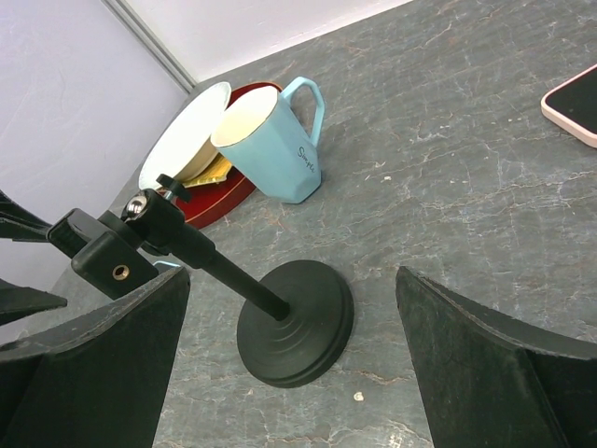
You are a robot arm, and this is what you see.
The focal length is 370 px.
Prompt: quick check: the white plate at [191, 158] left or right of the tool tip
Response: left

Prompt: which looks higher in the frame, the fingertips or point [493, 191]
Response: point [493, 191]

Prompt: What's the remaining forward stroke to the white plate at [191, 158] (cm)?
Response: 29.2

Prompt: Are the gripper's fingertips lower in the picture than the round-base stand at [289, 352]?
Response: no

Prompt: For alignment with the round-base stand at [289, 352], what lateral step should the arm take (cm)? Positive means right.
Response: -0.4

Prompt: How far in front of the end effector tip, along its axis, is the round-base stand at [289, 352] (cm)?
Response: 2.9

